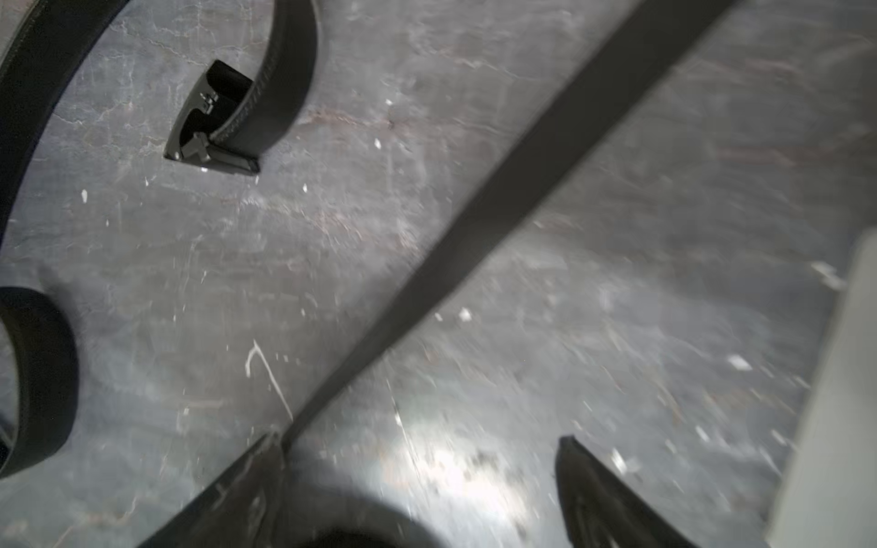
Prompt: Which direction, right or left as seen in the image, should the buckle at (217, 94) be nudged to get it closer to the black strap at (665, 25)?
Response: right

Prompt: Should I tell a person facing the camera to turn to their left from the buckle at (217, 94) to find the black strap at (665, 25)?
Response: yes

